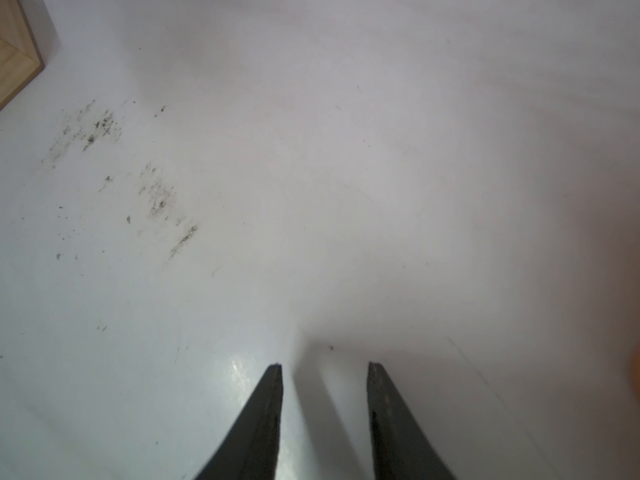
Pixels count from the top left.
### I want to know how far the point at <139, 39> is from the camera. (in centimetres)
Approx. 16.2 centimeters.

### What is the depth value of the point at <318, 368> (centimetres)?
Approx. 10.4 centimeters.

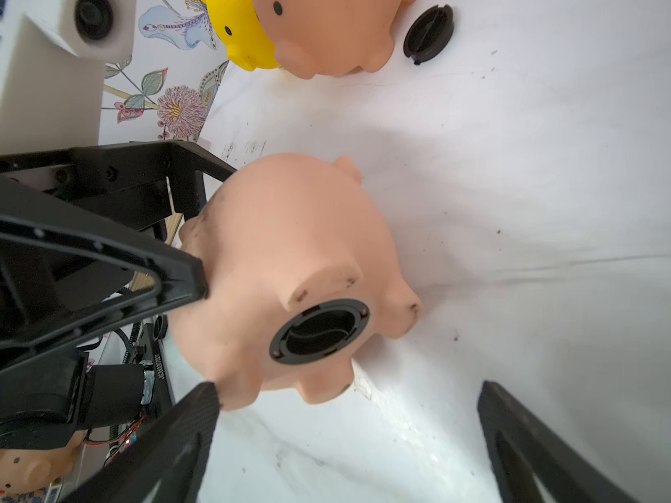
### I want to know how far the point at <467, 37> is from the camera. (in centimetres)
Approx. 16.3 centimeters.

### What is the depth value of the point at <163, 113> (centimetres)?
Approx. 53.8 centimeters.

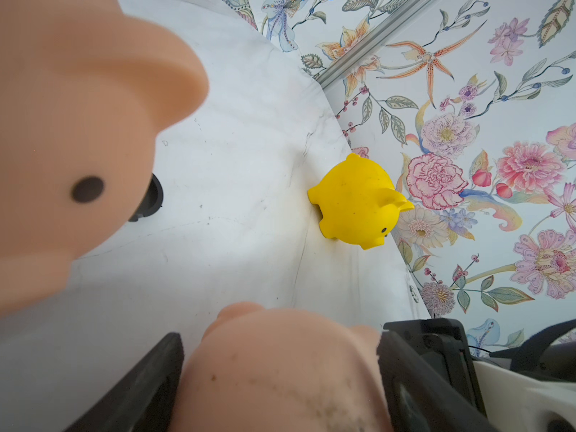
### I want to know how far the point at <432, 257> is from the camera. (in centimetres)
Approx. 70.6 centimeters.

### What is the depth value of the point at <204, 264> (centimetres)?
Approx. 16.8 centimeters.

